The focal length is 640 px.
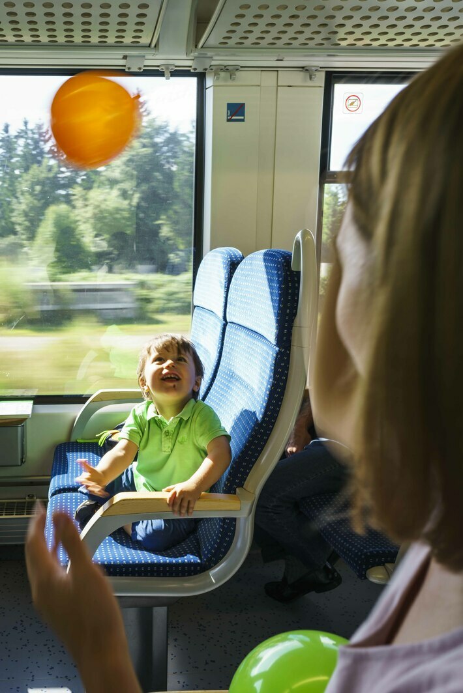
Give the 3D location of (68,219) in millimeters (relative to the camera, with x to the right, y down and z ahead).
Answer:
(-836, -652, 3275)

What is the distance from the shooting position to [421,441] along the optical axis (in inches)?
17.8

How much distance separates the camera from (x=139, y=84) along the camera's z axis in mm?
3232

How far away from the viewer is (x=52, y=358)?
3365 mm

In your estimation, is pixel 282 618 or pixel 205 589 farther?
pixel 282 618

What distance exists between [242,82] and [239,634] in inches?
98.8

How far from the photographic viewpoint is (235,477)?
6.61 ft

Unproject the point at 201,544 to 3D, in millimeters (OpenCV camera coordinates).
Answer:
(-99, 658, 2119)

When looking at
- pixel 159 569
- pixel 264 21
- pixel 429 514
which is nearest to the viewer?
pixel 429 514

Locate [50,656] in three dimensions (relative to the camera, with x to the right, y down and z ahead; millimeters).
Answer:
(-673, 1156, 2371)

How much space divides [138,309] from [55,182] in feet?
2.51

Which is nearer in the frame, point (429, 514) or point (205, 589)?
point (429, 514)

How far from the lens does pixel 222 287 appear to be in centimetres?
263

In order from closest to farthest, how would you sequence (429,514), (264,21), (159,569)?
(429,514) < (159,569) < (264,21)

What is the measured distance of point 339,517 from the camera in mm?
2209

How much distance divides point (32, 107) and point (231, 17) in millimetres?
1218

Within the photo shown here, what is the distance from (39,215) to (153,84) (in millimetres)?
883

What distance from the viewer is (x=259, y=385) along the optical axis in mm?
2066

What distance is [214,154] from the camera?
3.16 m

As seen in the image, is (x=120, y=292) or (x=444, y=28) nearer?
(x=444, y=28)

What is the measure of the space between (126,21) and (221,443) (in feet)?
5.61

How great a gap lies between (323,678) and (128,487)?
114cm

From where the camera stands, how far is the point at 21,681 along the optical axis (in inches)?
87.7
